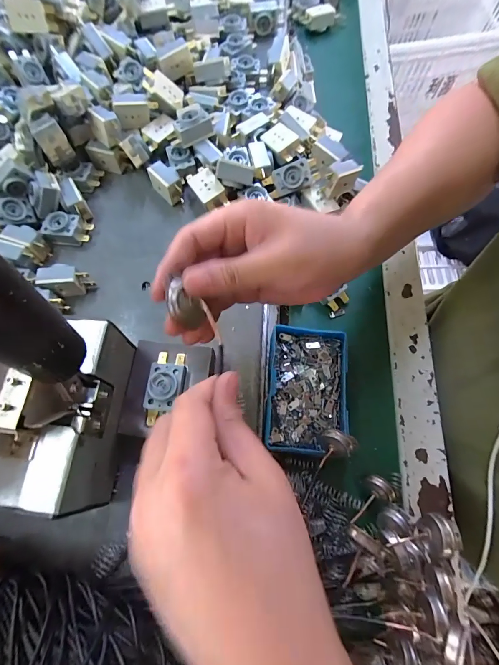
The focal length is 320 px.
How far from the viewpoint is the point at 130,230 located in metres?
0.35

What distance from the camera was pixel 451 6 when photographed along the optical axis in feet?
3.12

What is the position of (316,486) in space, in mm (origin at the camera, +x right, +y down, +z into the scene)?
(56, 132, 274)

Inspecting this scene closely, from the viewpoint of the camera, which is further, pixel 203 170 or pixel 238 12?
pixel 238 12

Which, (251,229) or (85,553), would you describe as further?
(85,553)

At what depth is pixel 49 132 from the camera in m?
0.32

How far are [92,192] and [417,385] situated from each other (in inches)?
15.85

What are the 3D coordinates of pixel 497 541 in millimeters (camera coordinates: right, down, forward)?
(197, 168, 263)

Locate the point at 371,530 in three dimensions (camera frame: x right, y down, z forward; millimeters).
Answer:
(99, 164, 266)

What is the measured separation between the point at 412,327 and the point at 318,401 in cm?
12.6

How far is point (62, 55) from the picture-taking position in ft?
1.22

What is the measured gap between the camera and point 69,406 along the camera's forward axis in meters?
0.20

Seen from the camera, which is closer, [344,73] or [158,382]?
[158,382]

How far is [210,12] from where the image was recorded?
1.418 feet

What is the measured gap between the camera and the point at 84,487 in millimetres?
204

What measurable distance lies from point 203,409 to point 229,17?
533 millimetres

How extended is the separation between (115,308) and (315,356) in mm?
203

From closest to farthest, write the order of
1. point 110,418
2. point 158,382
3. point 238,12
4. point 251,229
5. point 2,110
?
point 251,229
point 110,418
point 158,382
point 2,110
point 238,12

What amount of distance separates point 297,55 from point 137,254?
1.150 ft

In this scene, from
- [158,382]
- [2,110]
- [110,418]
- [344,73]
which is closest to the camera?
[110,418]

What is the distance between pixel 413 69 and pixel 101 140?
77.0cm

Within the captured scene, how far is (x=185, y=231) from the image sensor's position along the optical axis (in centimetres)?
19.5

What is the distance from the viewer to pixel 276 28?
47.2 cm
